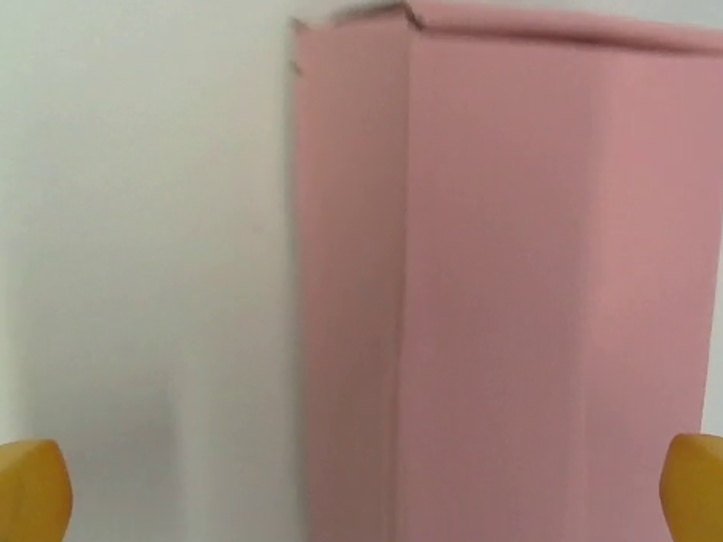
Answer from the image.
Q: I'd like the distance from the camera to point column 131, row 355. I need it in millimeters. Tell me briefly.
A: The z-distance from the camera to point column 131, row 355 is 134 millimeters.
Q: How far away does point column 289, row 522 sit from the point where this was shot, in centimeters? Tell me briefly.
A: Seen from the camera, point column 289, row 522 lies at a depth of 16.2 centimeters.
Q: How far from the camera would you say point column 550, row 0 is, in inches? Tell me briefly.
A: Point column 550, row 0 appears at a camera distance of 6.9 inches.
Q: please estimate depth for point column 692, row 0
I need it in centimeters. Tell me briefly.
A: In this image, the depth of point column 692, row 0 is roughly 20.6 centimeters.
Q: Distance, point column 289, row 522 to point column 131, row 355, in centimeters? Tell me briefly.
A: The distance separating point column 289, row 522 and point column 131, row 355 is roughly 6.3 centimeters.
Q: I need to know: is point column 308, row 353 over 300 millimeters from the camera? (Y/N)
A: N.
